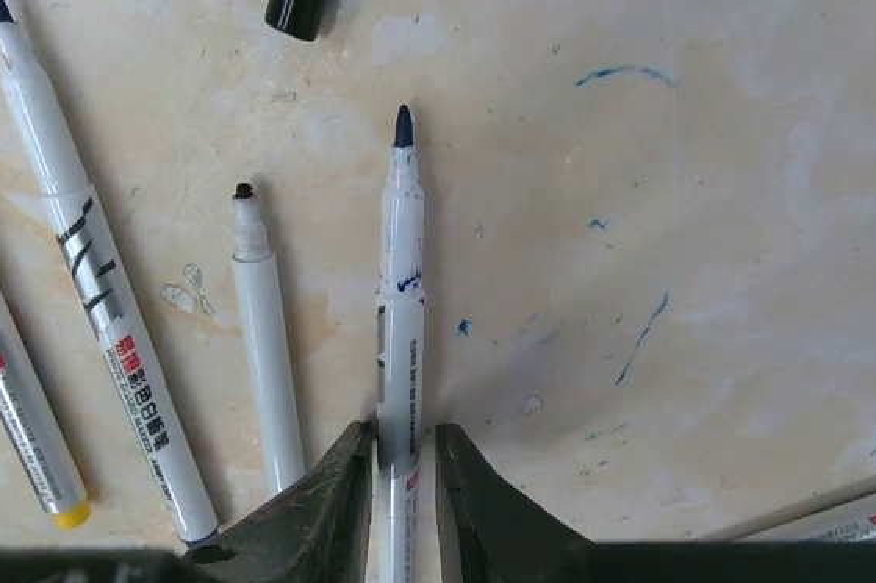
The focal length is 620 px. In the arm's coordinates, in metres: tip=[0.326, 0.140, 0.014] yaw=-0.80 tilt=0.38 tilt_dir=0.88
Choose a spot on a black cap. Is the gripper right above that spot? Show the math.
Black cap: at (294, 10)
Going straight down, the gripper lands at: (406, 425)
Gap right in the image ≈ -0.018 m
Gap up in the image ≈ 0.090 m
Image right, in the arm's axes = (cos(yaw), sin(yaw)) = (cos(-0.80), sin(-0.80)) = (0.697, -0.717)
Image up, in the arm's axes = (-sin(yaw), cos(yaw)) = (0.717, 0.697)
Move = gap right · image right + gap up · image up = -0.018 · (0.697, -0.717) + 0.090 · (0.717, 0.697) = (0.052, 0.076) m
Target = tip + move = (0.326, 0.140) + (0.052, 0.076) = (0.378, 0.216) m
Length of the move = √(0.052² + 0.076²) = 0.092 m
Lined up (within 0.02 m)? 0.092 ≥ 0.02, so no
